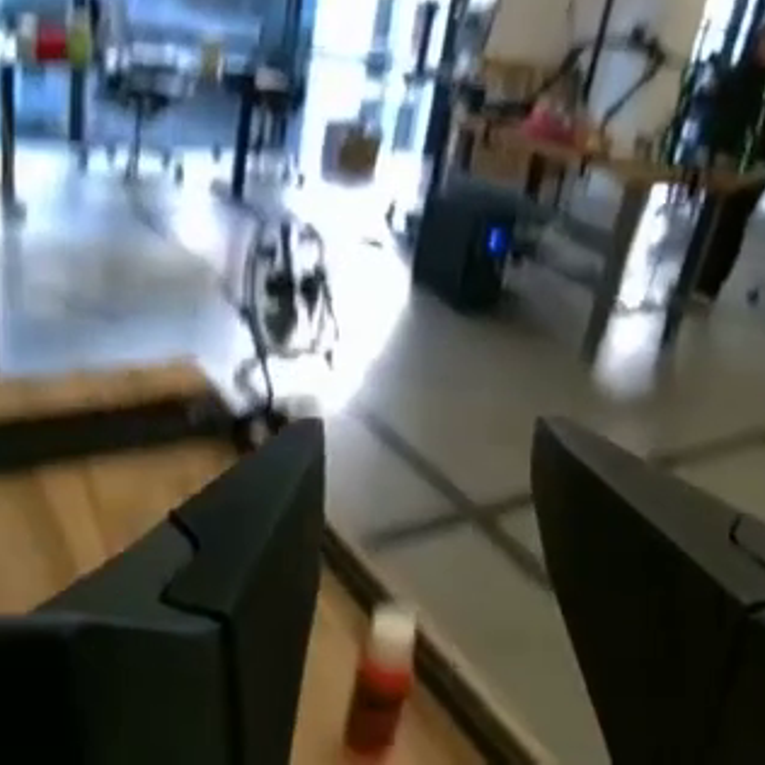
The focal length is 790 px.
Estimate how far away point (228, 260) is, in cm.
382.6
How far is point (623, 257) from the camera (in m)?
3.289
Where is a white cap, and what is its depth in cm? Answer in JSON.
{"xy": [393, 623], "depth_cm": 47.3}
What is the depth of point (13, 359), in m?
2.577
